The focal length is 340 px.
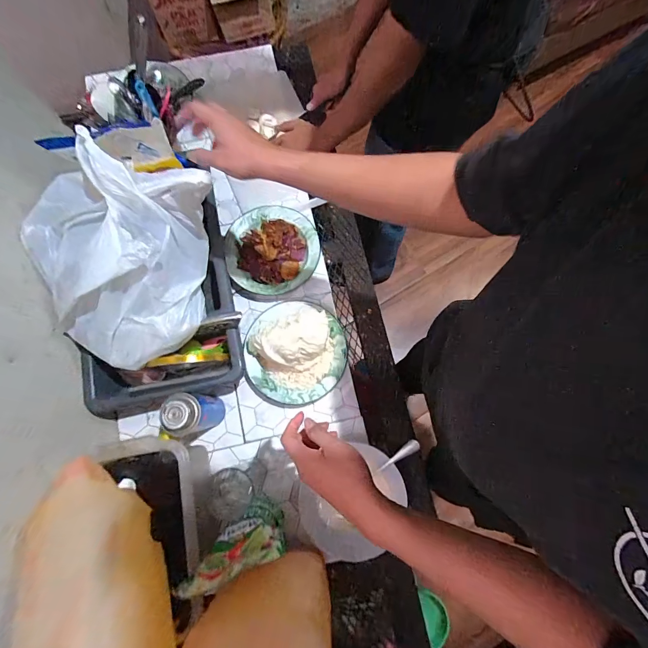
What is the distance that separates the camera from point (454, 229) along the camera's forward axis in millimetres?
429

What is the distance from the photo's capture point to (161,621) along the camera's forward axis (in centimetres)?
42.6

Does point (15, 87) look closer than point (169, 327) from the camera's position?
No

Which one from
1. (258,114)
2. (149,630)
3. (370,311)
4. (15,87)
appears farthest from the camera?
(15,87)

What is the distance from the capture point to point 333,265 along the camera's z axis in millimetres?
798

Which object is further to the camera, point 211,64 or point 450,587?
point 211,64

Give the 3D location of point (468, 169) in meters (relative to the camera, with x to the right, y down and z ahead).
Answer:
(0.150, -0.160, 0.353)

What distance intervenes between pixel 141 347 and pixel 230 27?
130.9 centimetres

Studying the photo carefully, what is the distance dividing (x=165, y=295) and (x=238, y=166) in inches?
10.09

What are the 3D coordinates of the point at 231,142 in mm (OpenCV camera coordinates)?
(-125, -245, 461)

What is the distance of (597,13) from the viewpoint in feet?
4.884

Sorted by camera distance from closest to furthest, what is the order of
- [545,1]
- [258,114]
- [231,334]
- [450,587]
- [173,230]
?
[450,587], [173,230], [231,334], [258,114], [545,1]

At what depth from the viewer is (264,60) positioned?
891mm

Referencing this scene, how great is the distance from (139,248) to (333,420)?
18.70 inches

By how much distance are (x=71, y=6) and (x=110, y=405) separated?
5.472 ft

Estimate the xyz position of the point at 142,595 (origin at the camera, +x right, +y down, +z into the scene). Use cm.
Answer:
(-23.4, 35.1, 44.1)

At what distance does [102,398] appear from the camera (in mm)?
629

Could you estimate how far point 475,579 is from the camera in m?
0.330

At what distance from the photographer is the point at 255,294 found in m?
0.751

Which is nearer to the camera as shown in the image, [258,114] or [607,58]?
[258,114]

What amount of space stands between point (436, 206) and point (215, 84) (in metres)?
0.807

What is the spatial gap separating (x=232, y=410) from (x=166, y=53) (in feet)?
4.681

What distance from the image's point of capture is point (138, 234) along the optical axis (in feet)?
1.737
